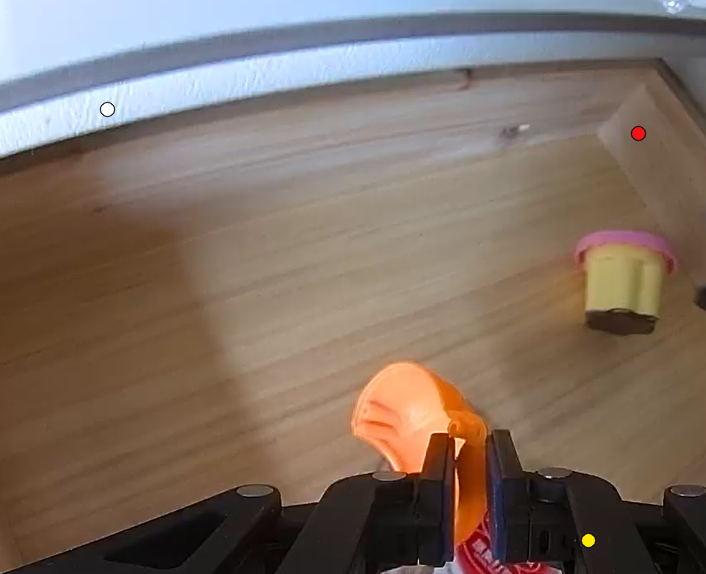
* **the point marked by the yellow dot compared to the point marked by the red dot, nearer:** point marked by the yellow dot
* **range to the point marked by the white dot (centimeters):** 11.7
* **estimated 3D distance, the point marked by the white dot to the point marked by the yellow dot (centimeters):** 11.8
